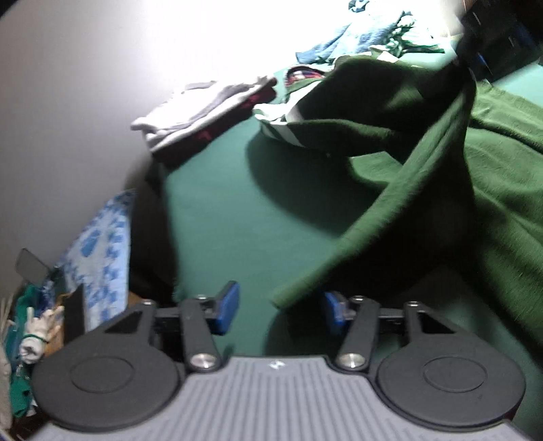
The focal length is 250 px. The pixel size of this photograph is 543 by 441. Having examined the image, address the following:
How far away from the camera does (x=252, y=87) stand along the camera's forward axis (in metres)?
0.41

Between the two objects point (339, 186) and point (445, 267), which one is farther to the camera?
point (339, 186)

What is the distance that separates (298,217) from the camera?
0.748ft

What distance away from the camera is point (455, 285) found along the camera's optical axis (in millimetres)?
133

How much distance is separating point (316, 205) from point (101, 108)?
1.858 ft

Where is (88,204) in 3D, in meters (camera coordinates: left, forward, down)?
(0.513, 0.534, -0.057)

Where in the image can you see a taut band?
[424,190]

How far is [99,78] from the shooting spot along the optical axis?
1.306ft

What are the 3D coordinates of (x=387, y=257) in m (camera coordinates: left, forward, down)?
(-0.075, 0.163, 0.022)

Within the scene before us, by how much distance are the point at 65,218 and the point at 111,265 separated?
14.81 inches

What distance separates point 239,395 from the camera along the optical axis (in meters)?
0.05

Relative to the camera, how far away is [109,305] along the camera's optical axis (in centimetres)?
27.8

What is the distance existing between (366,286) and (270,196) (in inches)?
5.59

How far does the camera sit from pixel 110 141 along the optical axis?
494mm

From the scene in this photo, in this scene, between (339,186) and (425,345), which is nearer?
(425,345)

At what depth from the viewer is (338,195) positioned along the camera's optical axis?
224 millimetres

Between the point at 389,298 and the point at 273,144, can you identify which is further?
the point at 273,144

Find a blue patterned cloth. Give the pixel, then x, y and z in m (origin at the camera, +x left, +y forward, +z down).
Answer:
(102, 244), at (0.336, 0.392, 0.036)

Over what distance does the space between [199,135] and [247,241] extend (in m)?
0.26
